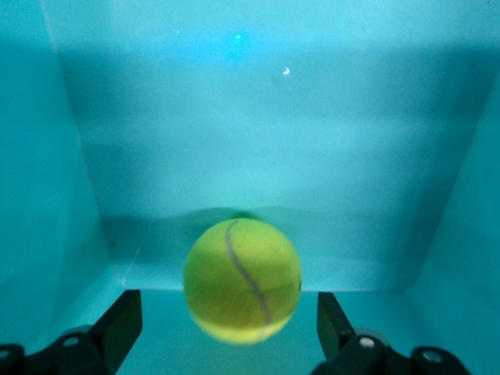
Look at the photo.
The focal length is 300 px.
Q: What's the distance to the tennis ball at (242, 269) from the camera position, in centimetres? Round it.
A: around 16 centimetres
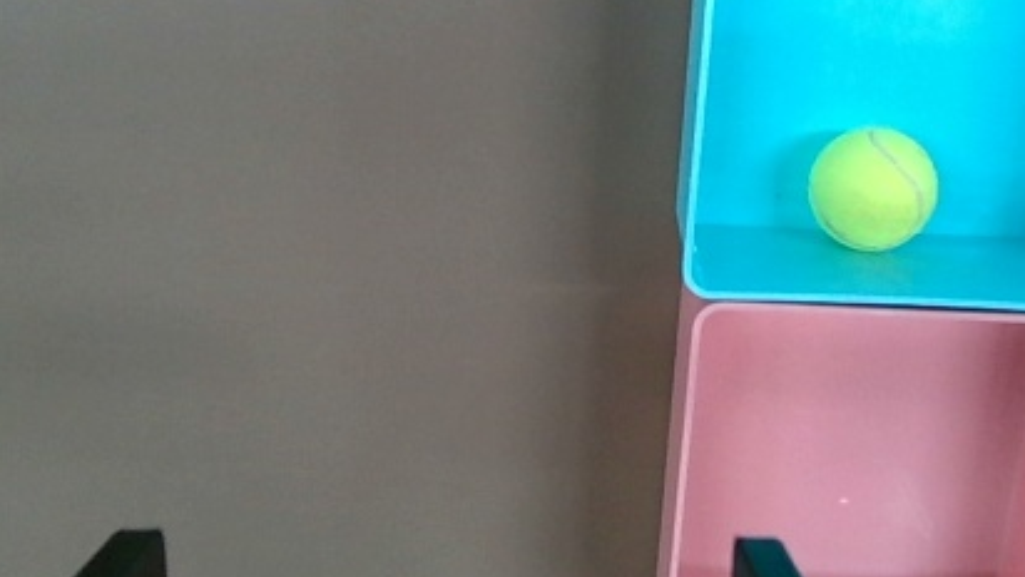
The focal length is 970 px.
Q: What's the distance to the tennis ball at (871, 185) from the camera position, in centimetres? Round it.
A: around 50 centimetres
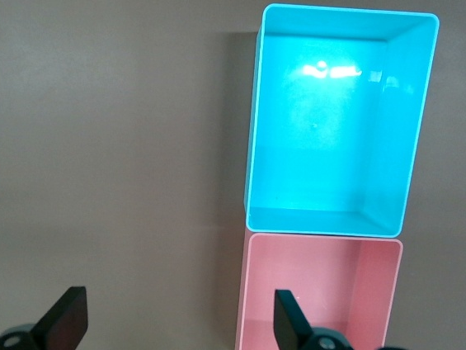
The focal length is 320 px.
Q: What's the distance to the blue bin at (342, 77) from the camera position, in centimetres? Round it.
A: around 54 centimetres
